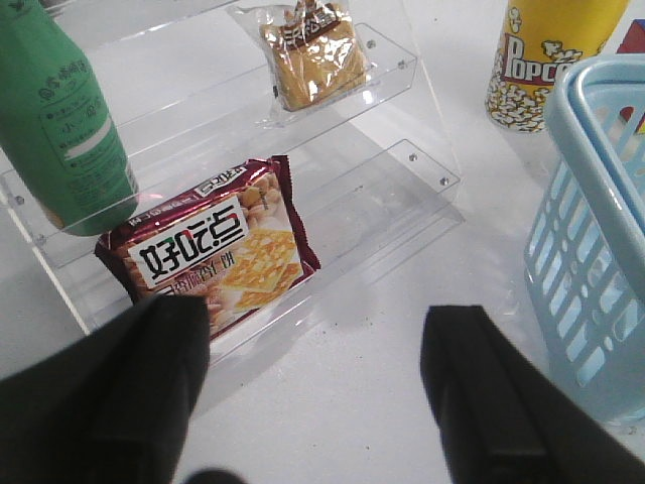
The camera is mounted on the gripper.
> I need to know which is nearer the camera, the spot at 138,40 or the spot at 362,296. Reply in plain English.
Looking at the spot at 138,40 and the spot at 362,296, the camera sits closer to the spot at 362,296.
> Is the spot at 49,147 or the spot at 574,215 the nearer one? Reply in plain English.
Comparing the spot at 49,147 with the spot at 574,215, the nearer to the camera is the spot at 49,147.
> For this image, is the camera closer to the spot at 188,259 or not, when compared with the spot at 283,315? Return a boolean.
true
> is the spot at 483,249 further away than 110 centimetres from cam
Return a boolean.
false
> Q: distance between the spot at 283,315 and the spot at 483,249? Reply in plain English.
The vector from the spot at 283,315 to the spot at 483,249 has a length of 19.9 centimetres.
